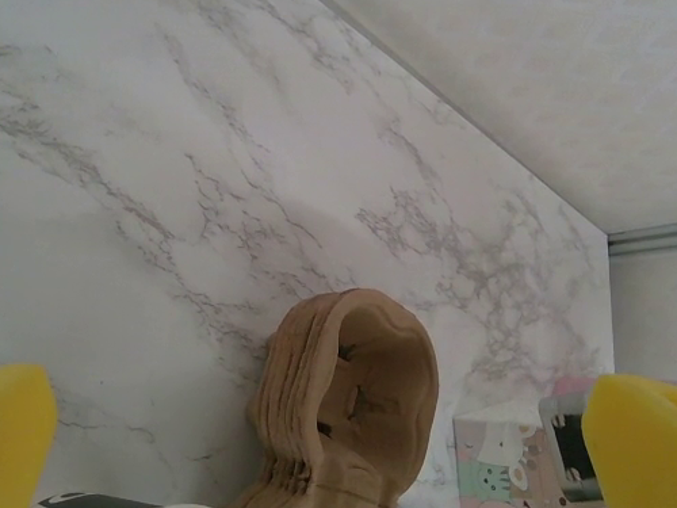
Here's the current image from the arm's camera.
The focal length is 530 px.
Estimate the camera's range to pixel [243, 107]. 14.2 in
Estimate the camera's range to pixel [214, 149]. 13.4 in
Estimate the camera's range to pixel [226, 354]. 12.8 in
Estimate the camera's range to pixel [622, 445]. 3.5 in
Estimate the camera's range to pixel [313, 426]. 10.3 in
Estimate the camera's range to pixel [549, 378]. 24.7 in
